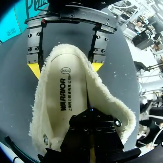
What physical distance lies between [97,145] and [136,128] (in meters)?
0.269

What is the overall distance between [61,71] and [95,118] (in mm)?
83

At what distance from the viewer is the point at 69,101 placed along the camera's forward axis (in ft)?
0.344

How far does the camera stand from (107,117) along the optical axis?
0.072 metres

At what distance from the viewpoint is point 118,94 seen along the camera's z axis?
0.168 meters

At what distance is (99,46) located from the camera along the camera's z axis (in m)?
0.093

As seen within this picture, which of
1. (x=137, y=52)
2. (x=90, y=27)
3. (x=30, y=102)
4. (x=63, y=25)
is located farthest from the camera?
(x=137, y=52)

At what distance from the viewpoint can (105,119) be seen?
0.069m

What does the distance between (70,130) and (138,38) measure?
2227mm

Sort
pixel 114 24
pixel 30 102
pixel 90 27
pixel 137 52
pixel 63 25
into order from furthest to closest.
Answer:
pixel 137 52 → pixel 90 27 → pixel 63 25 → pixel 30 102 → pixel 114 24

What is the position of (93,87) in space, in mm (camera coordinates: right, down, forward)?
(16, 8, 96)

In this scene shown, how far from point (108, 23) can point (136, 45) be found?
2.132 meters

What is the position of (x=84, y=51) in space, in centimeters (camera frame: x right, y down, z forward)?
(0.6, -7.2, 16.4)

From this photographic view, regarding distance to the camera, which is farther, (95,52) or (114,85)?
(114,85)

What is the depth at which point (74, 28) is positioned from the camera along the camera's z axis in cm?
17.2

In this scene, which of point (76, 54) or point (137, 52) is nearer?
point (76, 54)

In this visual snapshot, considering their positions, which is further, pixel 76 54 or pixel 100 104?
pixel 76 54

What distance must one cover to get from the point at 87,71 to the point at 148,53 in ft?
11.313

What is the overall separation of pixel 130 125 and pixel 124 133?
0.012 metres

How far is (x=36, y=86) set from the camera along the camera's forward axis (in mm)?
123

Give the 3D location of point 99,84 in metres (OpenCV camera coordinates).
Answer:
(0.022, 0.004, 0.088)

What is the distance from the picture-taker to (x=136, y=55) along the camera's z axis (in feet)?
4.729

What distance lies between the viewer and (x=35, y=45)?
7.2 centimetres
